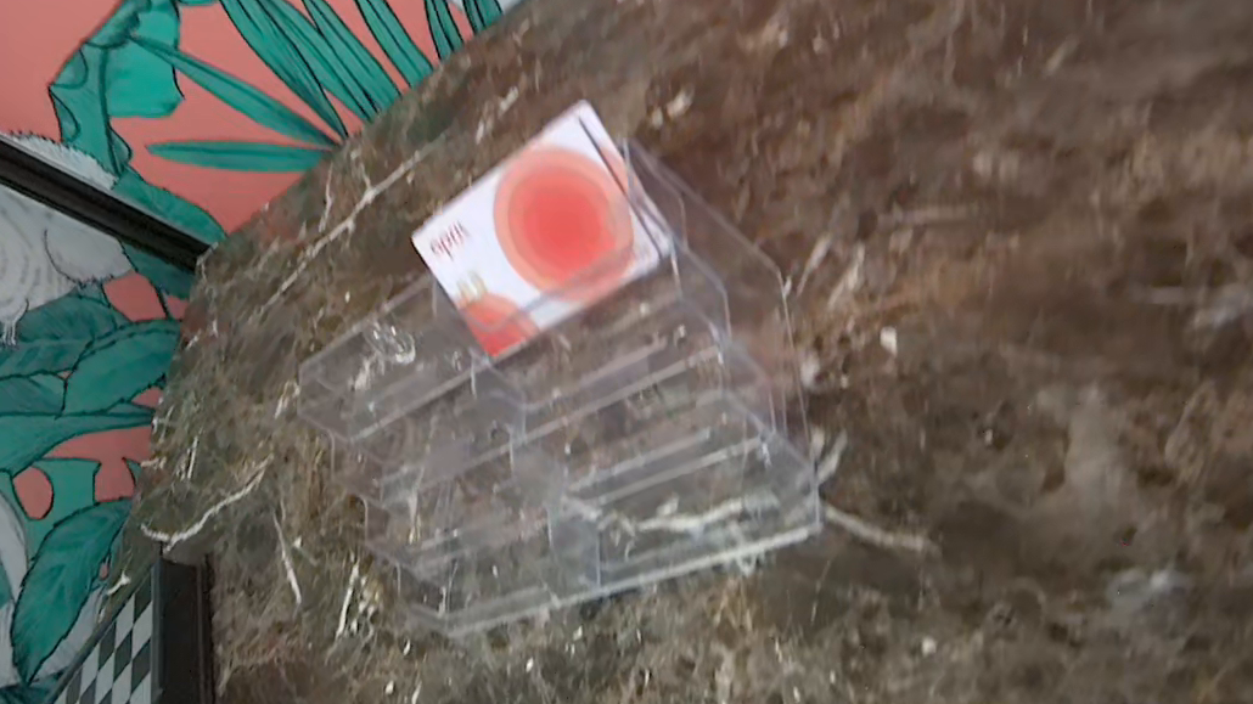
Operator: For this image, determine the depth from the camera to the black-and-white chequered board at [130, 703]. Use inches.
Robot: Roughly 21.6 inches.
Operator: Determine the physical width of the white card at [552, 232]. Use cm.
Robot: Looks like 5.6 centimeters.
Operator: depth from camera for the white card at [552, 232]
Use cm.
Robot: I'd say 29.3 centimeters.
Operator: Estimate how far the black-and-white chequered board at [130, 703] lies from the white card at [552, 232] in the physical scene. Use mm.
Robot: The distance is about 454 millimeters.
